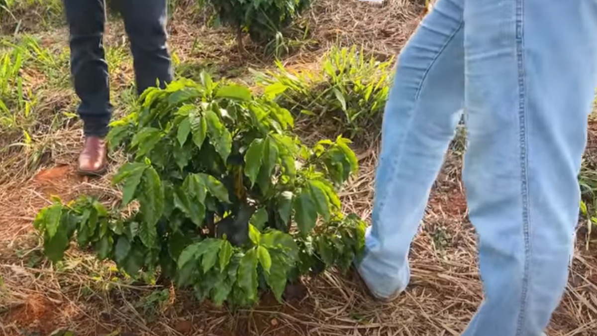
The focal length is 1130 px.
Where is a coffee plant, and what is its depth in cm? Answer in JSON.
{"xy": [215, 196], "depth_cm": 298.0}
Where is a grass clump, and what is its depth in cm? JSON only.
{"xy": [335, 89], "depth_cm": 437.3}
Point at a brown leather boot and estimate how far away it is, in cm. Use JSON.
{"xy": [93, 157], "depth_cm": 409.2}
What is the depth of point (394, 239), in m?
3.21
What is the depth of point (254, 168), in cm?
293.1
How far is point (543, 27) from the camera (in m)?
2.53
